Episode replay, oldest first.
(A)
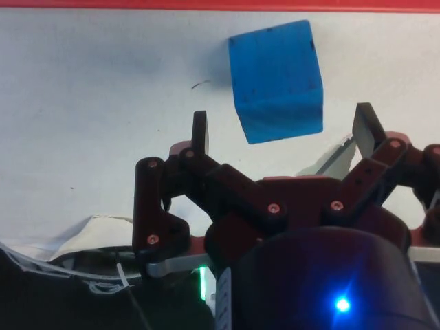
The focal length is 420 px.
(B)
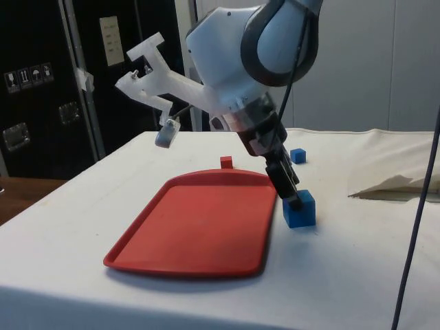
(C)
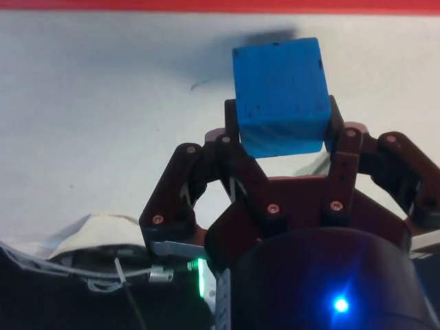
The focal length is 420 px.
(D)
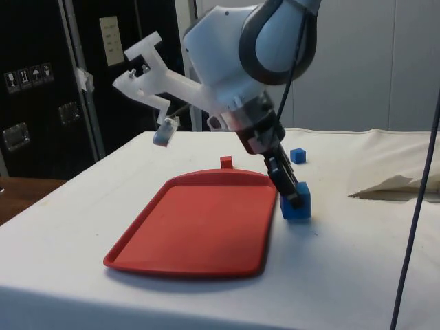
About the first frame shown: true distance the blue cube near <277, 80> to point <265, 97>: 1.2 cm
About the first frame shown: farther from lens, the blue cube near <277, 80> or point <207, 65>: point <207, 65>
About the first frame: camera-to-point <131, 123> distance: 33.8 cm
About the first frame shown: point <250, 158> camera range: 40.6 cm
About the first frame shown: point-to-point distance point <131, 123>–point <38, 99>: 6.9 cm
